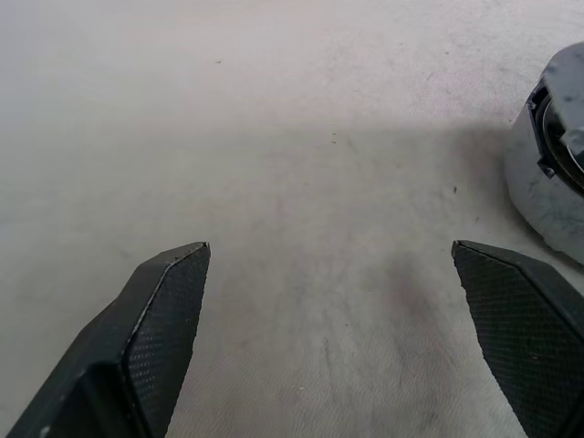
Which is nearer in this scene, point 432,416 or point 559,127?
point 432,416

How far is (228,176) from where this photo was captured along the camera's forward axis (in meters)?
0.134

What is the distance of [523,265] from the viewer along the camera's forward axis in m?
0.073

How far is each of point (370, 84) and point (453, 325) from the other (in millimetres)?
115

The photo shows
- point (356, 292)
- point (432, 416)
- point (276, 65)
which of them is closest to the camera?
point (432, 416)

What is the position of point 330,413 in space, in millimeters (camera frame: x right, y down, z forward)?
(9, 47, 86)

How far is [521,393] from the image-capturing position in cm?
7.0

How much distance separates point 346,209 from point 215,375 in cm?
6.7

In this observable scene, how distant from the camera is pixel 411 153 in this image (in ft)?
0.459

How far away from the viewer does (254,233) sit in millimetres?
119

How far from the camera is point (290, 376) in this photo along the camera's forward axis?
0.091m

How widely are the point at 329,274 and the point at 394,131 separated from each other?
7.1 cm

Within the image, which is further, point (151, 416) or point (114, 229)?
point (114, 229)

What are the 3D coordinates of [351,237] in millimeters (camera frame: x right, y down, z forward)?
(20, 6, 118)

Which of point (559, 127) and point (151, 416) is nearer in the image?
point (151, 416)

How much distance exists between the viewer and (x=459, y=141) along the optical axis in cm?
14.4

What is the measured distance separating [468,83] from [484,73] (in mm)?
14

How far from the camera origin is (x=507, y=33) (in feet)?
0.643

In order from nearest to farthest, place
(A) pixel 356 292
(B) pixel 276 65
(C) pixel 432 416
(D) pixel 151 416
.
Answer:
1. (D) pixel 151 416
2. (C) pixel 432 416
3. (A) pixel 356 292
4. (B) pixel 276 65

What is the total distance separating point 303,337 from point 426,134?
9.8 cm

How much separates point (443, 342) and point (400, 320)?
0.040 ft

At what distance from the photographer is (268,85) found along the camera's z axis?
0.166 meters

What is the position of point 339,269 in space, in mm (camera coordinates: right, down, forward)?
(15, 15, 111)
